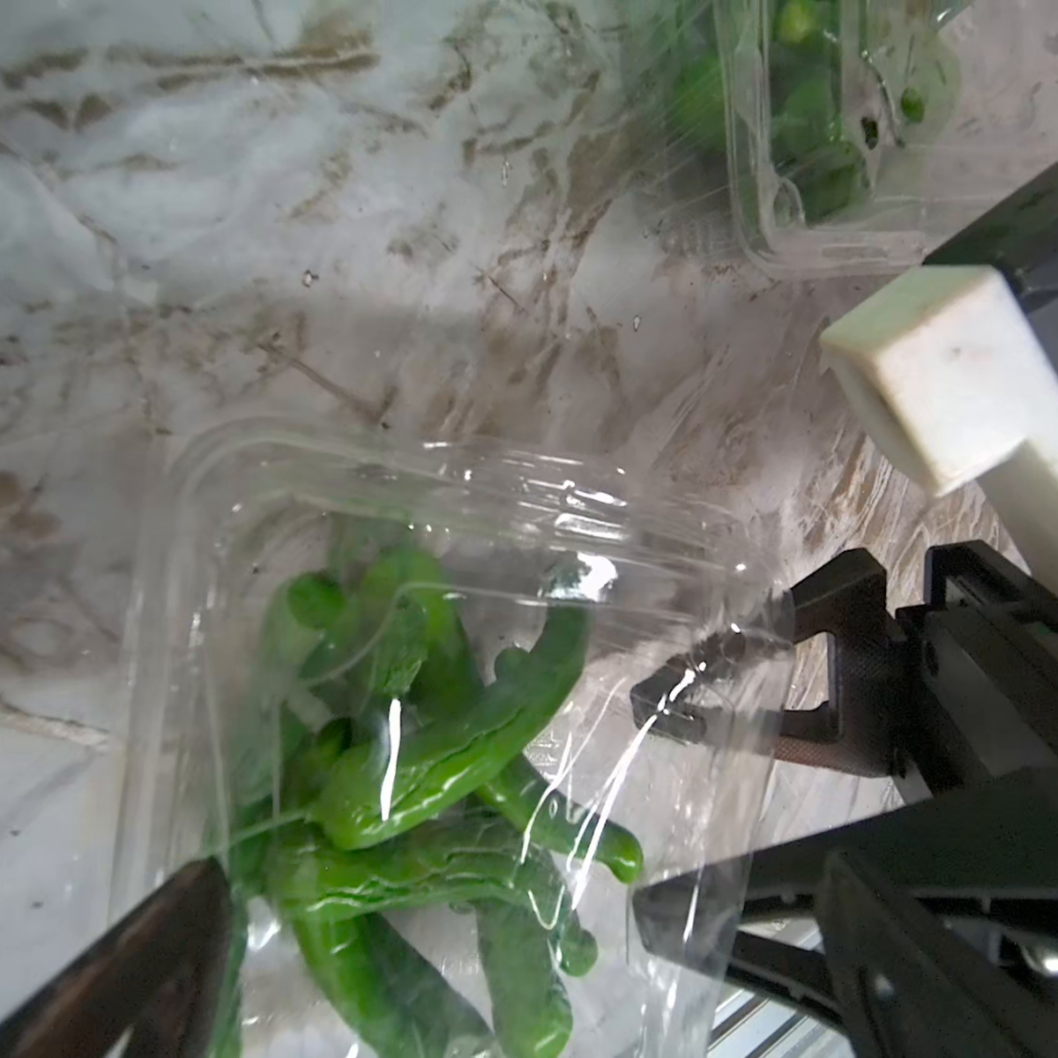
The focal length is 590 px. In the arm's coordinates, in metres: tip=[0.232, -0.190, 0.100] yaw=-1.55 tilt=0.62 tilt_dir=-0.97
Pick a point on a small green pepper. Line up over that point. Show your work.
Small green pepper: pixel (384, 795)
Spot straight below the gripper: (447, 781)
Error right in the image ~ -0.013 m
Error up in the image ~ -0.001 m
Image right, in the arm's axes = (cos(yaw), sin(yaw)) = (cos(-1.55), sin(-1.55)) = (0.021, -1.000)
Image up, in the arm's axes = (-sin(yaw), cos(yaw)) = (1.000, 0.021)
Move = error right * image right + error up * image up = -0.013 * (0.021, -1.000) + (-0.001) * (1.000, 0.021) = (-0.001, 0.013) m
Target = tip + move = (0.232, -0.190) + (-0.001, 0.013) = (0.231, -0.177) m
Length of the move = sqrt((-0.001)**2 + 0.013**2) = 0.013 m
Lined up to begin with (within 0.02 m)? 0.013 < 0.02, so yes
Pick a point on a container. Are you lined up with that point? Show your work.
Container: pixel (290, 519)
Spot straight below the gripper: (447, 781)
Error right in the image ~ -0.020 m
Error up in the image ~ 0.047 m
Image right, in the arm's axes = (cos(yaw), sin(yaw)) = (cos(-1.55), sin(-1.55)) = (0.021, -1.000)
Image up, in the arm's axes = (-sin(yaw), cos(yaw)) = (1.000, 0.021)
Move = error right * image right + error up * image up = -0.020 * (0.021, -1.000) + 0.047 * (1.000, 0.021) = (0.047, 0.021) m
Target = tip + move = (0.232, -0.190) + (0.047, 0.021) = (0.279, -0.169) m
Length of the move = sqrt(0.047**2 + 0.021**2) = 0.051 m
Lined up (within 0.02 m)? 0.051 >= 0.02, so no
